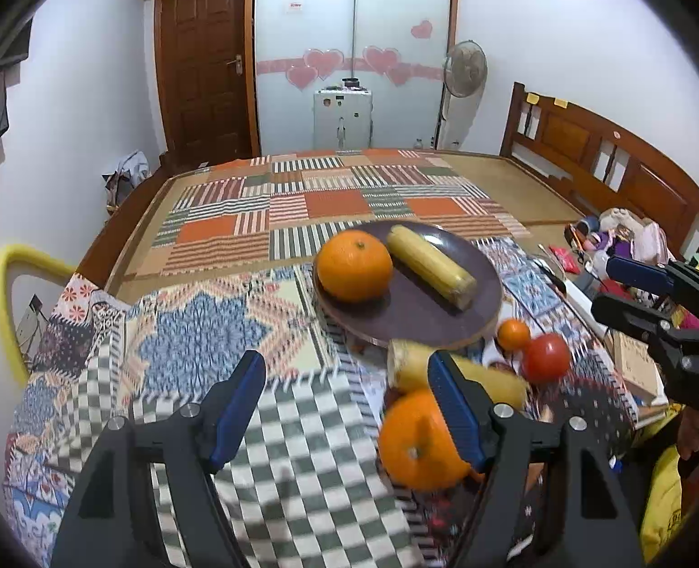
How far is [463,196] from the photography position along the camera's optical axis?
90.9 cm

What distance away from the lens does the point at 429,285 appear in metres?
0.283

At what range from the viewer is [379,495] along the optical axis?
144 millimetres

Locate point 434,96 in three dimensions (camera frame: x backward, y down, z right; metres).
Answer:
(-1.799, -1.504, 0.689)

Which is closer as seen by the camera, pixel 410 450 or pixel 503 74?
pixel 410 450

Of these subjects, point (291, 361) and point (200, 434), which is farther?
point (291, 361)

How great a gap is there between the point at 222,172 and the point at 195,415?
119.2 centimetres

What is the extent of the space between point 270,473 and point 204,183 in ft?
3.622

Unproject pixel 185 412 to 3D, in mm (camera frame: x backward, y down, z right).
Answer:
(-70, 40, -51)

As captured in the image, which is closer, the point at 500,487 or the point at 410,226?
the point at 500,487

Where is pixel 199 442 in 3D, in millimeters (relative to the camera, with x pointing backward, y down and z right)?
(-61, 45, -43)

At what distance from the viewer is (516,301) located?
281 mm

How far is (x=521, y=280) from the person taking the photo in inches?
12.07

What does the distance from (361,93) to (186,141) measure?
1.757 meters

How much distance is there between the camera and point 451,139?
1933 millimetres

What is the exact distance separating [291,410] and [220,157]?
2.723 m

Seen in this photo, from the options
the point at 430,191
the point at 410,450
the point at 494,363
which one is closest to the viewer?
the point at 410,450

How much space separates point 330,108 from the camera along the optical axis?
4.761ft

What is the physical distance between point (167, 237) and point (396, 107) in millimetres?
1906

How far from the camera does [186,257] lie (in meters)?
0.619

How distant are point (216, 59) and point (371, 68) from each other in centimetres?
137.3

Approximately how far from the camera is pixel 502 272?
318 millimetres

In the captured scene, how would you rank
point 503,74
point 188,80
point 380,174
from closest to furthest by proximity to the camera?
point 380,174 → point 503,74 → point 188,80
